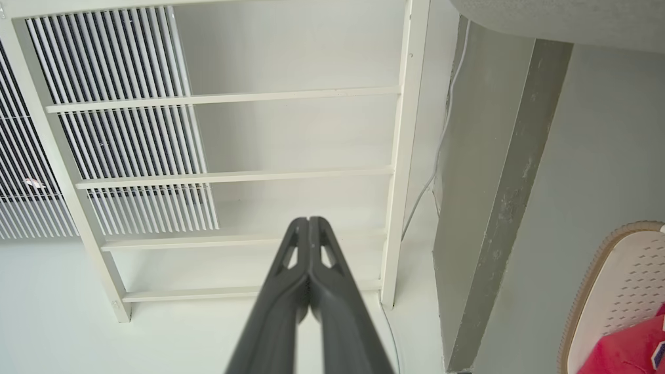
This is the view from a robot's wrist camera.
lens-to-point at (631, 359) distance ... 15.6 inches.
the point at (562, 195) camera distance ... 25.1 inches.
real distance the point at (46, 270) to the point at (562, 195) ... 59.6 inches.
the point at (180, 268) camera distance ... 39.5 inches.
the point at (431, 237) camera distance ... 43.6 inches.
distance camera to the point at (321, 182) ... 42.6 inches.
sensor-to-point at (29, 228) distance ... 39.5 inches.
